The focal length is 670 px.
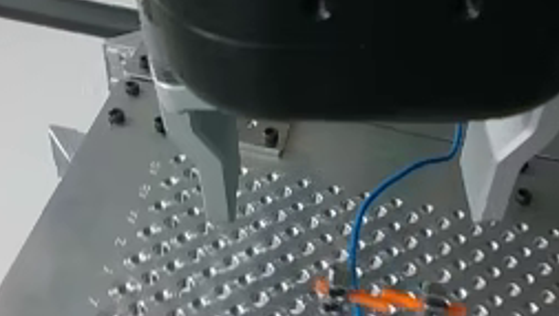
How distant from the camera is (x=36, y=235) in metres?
0.38

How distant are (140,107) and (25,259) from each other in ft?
0.45

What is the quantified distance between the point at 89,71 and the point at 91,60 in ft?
0.12

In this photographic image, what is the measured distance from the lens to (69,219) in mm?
387

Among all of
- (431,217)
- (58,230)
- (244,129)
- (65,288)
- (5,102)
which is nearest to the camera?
(65,288)

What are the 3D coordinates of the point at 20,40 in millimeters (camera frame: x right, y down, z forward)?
(-608, -275, 1617)

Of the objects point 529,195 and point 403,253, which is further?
point 529,195

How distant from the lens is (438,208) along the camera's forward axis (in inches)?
16.49

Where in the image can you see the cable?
(356, 228)

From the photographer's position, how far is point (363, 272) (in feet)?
1.24

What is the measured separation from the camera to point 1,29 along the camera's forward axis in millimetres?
1636

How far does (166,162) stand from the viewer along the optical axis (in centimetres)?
42.5

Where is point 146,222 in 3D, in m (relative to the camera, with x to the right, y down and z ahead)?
(-0.076, 0.037, 0.390)

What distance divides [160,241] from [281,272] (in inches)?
2.79

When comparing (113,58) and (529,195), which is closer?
(529,195)

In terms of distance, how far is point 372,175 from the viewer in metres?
0.43

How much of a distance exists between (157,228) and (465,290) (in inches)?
7.05

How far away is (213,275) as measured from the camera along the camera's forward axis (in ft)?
1.22

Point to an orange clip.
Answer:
(389,301)
